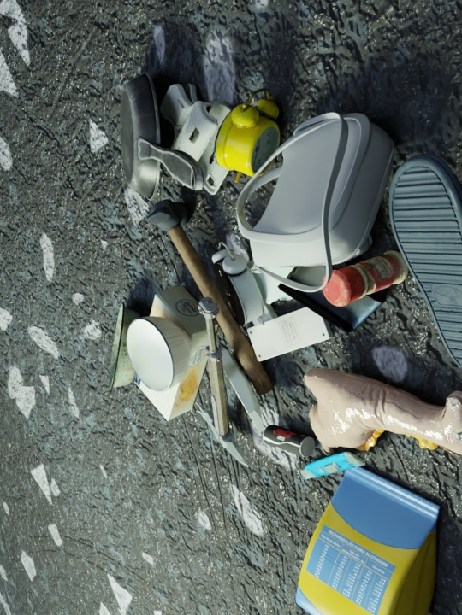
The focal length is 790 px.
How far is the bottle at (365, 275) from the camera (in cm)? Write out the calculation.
Edge pixels: (323, 294), (404, 261)
True size: about 10.0 cm
Apparent size = sqrt((404 - 323)^2 + (294 - 261)^2) = 87 px
Depth = focal length * true size / apparent size = 790 * 10.0 / 87 = 90.8 cm
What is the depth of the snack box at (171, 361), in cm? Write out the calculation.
Edge pixels: (154, 296), (189, 410)
True size: about 19.8 cm
Apparent size = sqrt((189 - 154)^2 + (410 - 296)^2) = 119 px
Depth = focal length * true size / apparent size = 790 * 19.8 / 119 = 131.4 cm
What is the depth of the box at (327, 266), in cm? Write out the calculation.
Edge pixels: (263, 274), (370, 232)
True size: about 14.7 cm
Apparent size = sqrt((370 - 263)^2 + (274 - 232)^2) = 115 px
Depth = focal length * true size / apparent size = 790 * 14.7 / 115 = 101.0 cm
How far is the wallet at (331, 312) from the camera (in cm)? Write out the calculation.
Edge pixels: (290, 274), (366, 318)
True size: about 10.9 cm
Apparent size = sqrt((366 - 290)^2 + (318 - 274)^2) = 88 px
Depth = focal length * true size / apparent size = 790 * 10.9 / 88 = 97.9 cm
